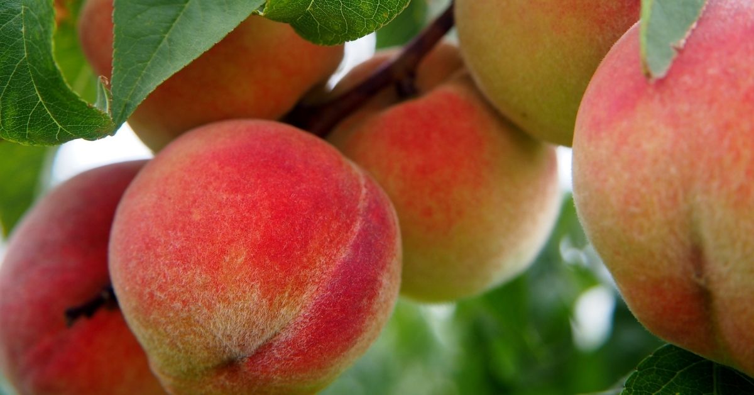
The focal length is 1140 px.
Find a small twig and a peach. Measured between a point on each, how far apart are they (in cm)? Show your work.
Small twig: at (92, 305), depth ≈ 28.2 cm
Peach: at (452, 180), depth ≈ 29.7 cm
Difference in the image plane ≈ 9.5 cm
Depth difference = 29.7 - 28.2 = 1.5 cm
Straight-line distance = √(difference in the image plane² + depth difference²) = √(9.5² + 1.5²) = 9.6 cm
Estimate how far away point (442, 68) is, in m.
0.331
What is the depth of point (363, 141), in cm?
30.6
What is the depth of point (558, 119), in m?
0.277
